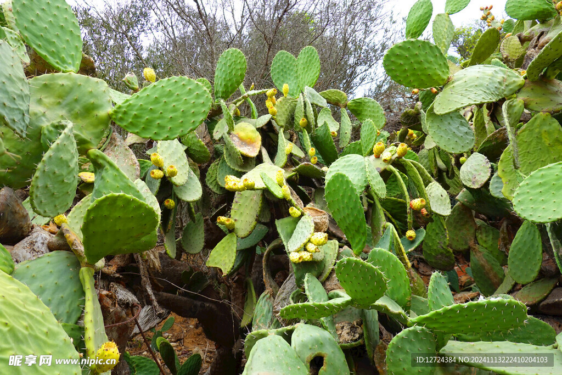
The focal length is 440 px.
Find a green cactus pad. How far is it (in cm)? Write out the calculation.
Pixel: (475, 317)
Edge pixels: (412, 322), (526, 312)
Size in the image = √((526 - 412)² + (322 - 312)²) = 114 px
Real size ≈ 33.0 cm
Distance = focal length · real size / size in the image = 440 · 33.0 / 114 = 127.4 cm
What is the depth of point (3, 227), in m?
1.616
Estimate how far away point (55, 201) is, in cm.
136.1
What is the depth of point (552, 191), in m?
1.656
